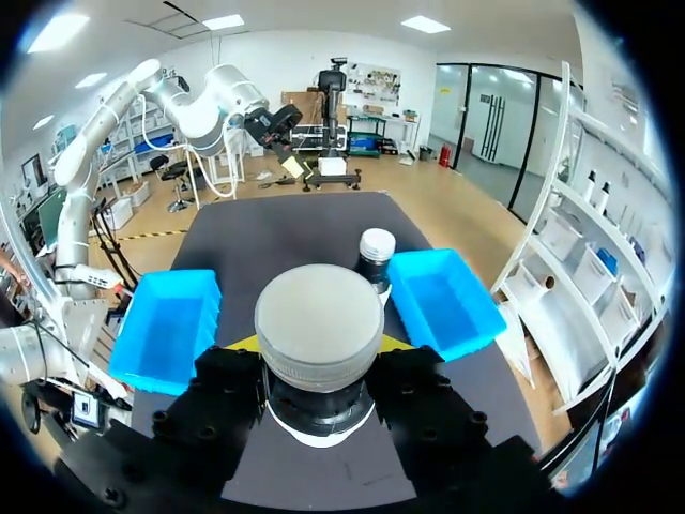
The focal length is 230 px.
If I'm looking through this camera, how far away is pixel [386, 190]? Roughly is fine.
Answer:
105 inches.
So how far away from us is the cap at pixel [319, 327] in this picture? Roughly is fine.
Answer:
3 inches.
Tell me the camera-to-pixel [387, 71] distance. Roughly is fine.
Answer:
125 inches.
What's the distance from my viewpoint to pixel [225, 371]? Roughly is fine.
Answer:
3 inches.
